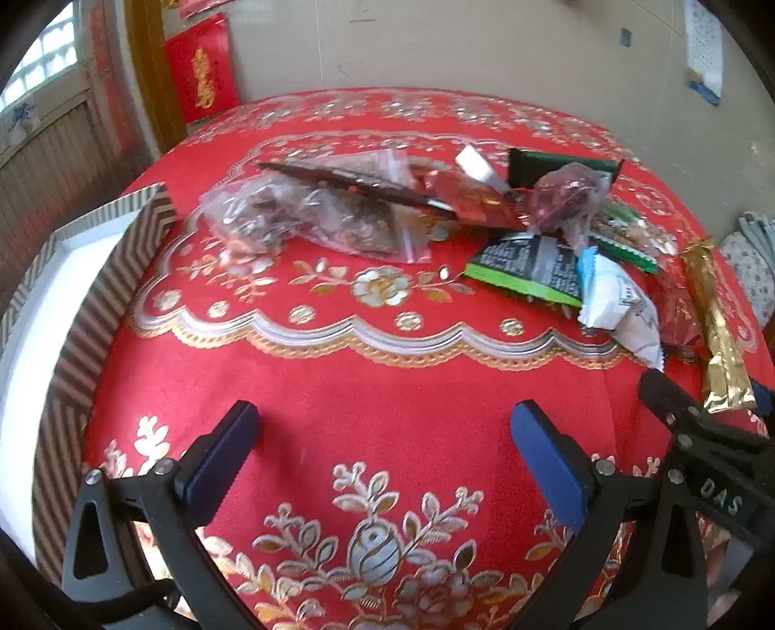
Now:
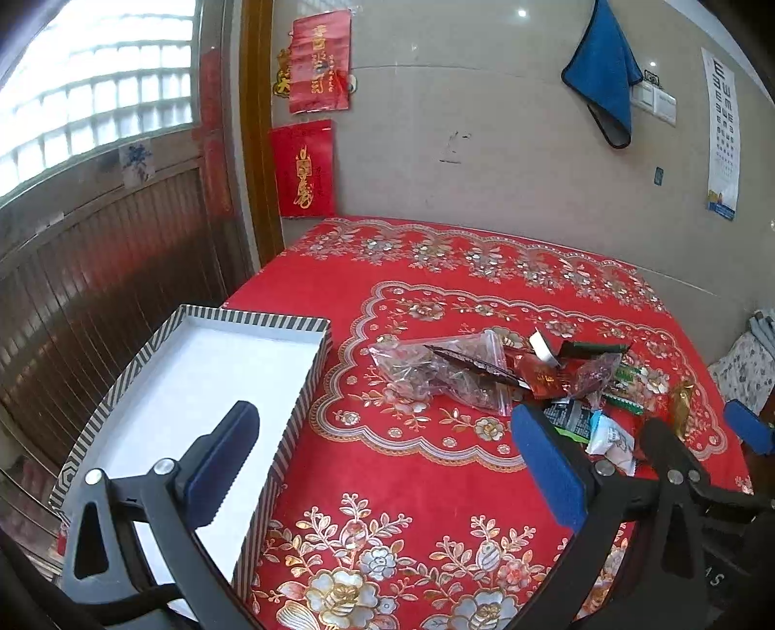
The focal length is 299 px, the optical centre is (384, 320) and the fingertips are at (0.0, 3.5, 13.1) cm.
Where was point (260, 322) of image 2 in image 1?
[107, 216]
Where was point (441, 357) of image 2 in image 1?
[281, 174]
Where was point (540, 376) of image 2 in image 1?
[471, 194]
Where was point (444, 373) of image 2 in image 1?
[292, 201]
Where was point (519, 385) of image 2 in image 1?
[431, 205]
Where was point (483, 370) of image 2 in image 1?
[353, 182]
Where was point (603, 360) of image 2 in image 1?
[582, 172]
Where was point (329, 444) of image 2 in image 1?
[137, 344]
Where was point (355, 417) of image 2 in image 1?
[175, 297]
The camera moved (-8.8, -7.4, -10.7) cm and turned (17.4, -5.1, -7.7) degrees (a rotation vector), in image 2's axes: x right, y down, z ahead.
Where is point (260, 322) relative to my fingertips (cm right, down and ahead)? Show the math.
Same point in image 1: (107, 216)
Lens distortion: too large to triangulate
Depth by eye ≈ 33.4 cm
Right of the camera ≈ -14.7 cm
Down from the camera ≈ 0.2 cm
From the fingertips = (right, down, depth) - fingertips = (-14.7, 0.2, 33.4) - (0.0, 3.5, 13.1) = (-14.7, -3.3, 20.3) cm
Between the fingers? no
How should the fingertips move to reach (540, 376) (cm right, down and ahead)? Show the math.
Same point in image 1: (471, 194)
Lens distortion: too large to triangulate
Depth by eye ≈ 27.4 cm
Right of the camera ≈ 16.1 cm
Down from the camera ≈ 5.8 cm
From the fingertips = (right, down, depth) - fingertips = (16.1, 5.8, 27.4) - (0.0, 3.5, 13.1) = (16.1, 2.3, 14.3) cm
Between the fingers? no
